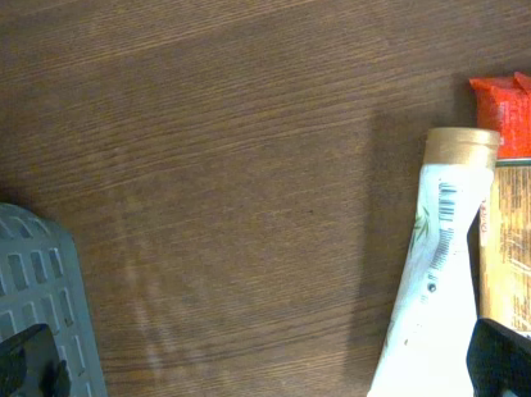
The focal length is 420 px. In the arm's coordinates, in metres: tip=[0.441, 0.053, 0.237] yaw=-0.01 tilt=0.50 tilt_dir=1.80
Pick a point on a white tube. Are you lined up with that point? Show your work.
White tube: at (422, 384)
Spot straight below the gripper: (303, 248)
Gap right in the picture ≈ 0.091 m
Gap up in the picture ≈ -0.098 m
Picture right, in the arm's axes = (cos(yaw), sin(yaw)) = (cos(-0.01), sin(-0.01)) = (1.000, -0.010)
Picture up, in the arm's axes = (-sin(yaw), cos(yaw)) = (0.010, 1.000)
Move = gap right * picture right + gap up * picture up = 0.091 * (1.000, -0.010) + (-0.098) * (0.010, 1.000) = (0.090, -0.099) m
Goal = tip + move = (0.441, 0.053) + (0.090, -0.099) = (0.531, -0.046) m
Length of the move = sqrt(0.090^2 + (-0.099)^2) = 0.134 m
Lined up (within 0.02 m)? 0.134 >= 0.02, so no
